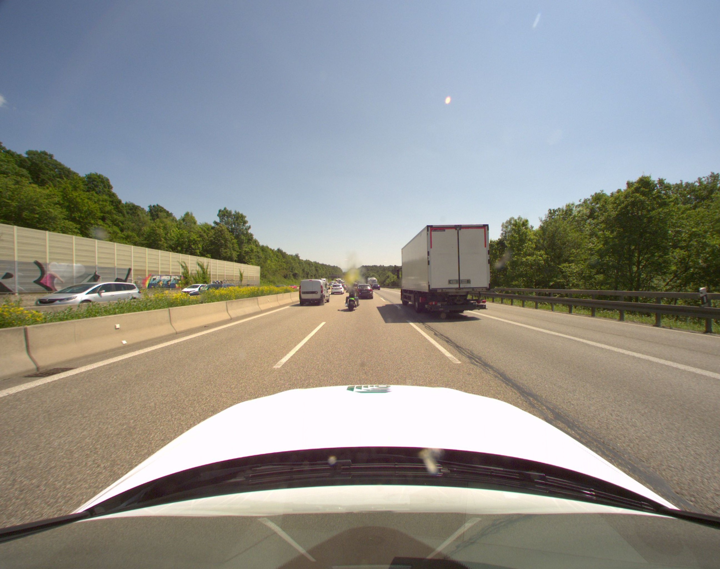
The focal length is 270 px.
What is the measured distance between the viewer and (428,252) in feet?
36.5

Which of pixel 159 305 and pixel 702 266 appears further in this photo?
pixel 702 266

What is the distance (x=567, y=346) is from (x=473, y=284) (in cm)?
480

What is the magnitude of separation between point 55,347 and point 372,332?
23.3ft

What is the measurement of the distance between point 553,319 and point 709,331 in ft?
12.9

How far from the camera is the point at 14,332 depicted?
4.78 meters

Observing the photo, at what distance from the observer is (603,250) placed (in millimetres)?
17018

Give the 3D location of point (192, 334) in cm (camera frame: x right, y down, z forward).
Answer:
(-555, 164, 863)

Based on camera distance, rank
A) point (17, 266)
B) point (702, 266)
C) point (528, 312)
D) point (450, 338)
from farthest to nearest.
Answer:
1. point (17, 266)
2. point (702, 266)
3. point (528, 312)
4. point (450, 338)

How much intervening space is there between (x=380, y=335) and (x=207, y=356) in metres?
4.43

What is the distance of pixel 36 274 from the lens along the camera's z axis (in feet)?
70.0

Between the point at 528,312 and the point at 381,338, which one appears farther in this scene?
the point at 528,312

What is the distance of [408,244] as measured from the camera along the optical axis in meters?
15.7

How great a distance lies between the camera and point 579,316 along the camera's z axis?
11.7 meters

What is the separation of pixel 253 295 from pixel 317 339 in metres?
10.5

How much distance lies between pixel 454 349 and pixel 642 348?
4.16m

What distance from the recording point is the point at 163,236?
1836 inches

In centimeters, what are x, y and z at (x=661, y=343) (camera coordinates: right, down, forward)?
(707, 143, 642)

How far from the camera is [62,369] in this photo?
16.8ft

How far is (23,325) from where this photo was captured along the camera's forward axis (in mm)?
5231

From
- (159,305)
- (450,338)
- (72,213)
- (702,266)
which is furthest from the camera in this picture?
(72,213)

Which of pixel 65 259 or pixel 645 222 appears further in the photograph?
pixel 65 259

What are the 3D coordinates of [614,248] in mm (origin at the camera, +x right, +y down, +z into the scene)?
(16478, -2231, 17802)
